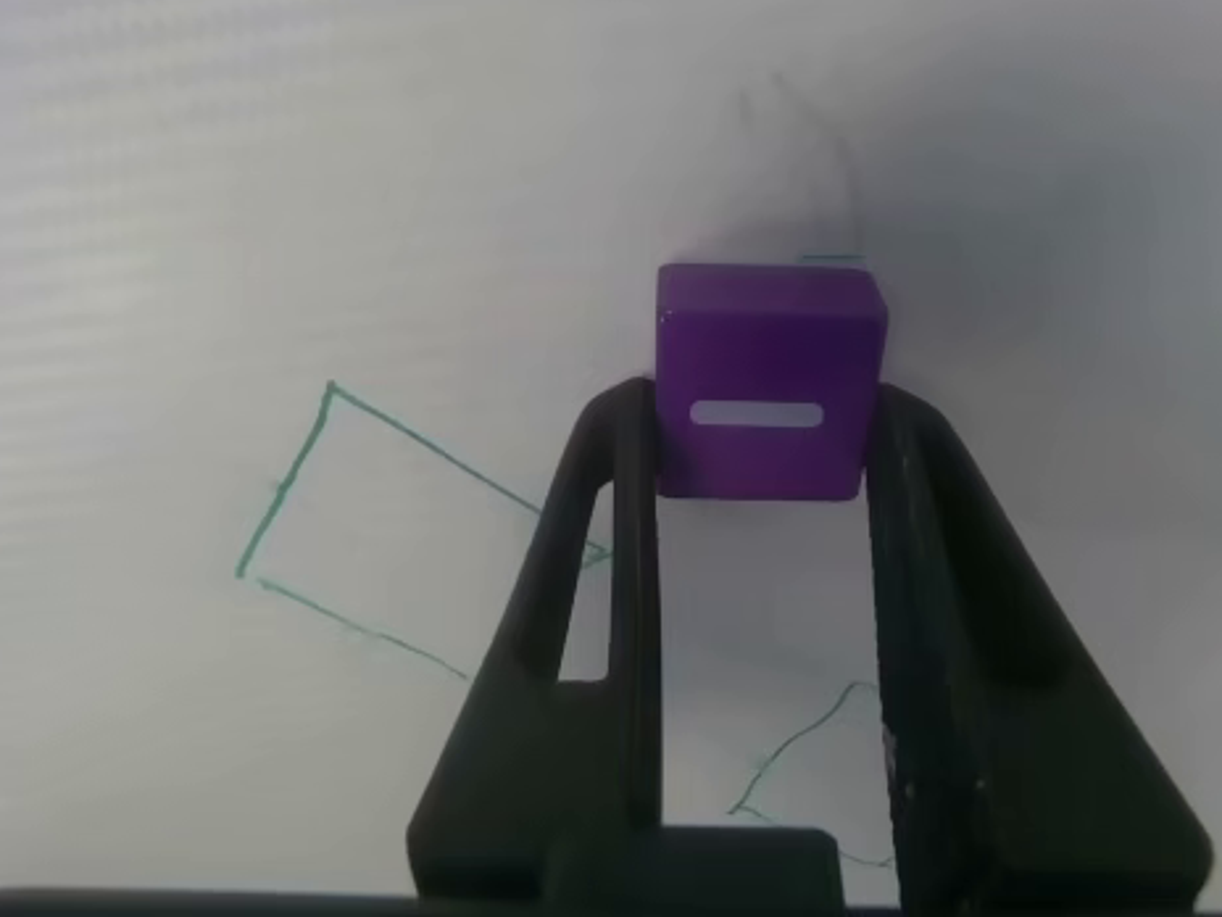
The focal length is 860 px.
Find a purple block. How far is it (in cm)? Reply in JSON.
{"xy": [770, 328], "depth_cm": 10.8}
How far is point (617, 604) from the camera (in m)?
0.09
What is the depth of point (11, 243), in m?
0.12
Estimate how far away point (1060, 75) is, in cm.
10.7
